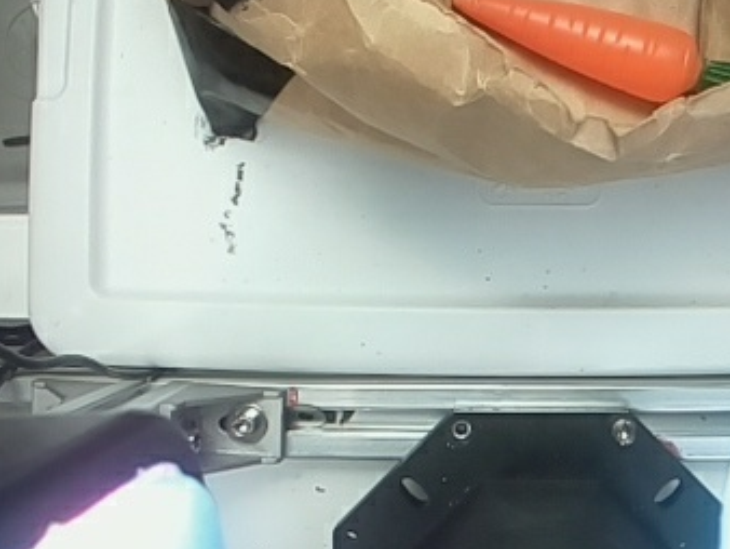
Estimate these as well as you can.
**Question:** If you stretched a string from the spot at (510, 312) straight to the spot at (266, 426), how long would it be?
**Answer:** 10.4 cm

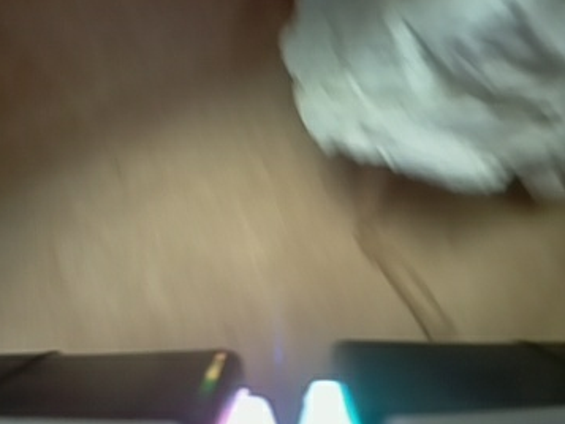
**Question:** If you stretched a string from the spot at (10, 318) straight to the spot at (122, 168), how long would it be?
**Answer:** 4.0 cm

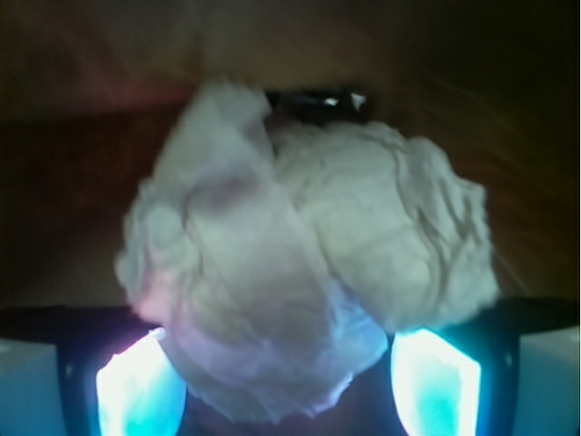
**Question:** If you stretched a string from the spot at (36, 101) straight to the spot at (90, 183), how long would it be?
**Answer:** 3.2 cm

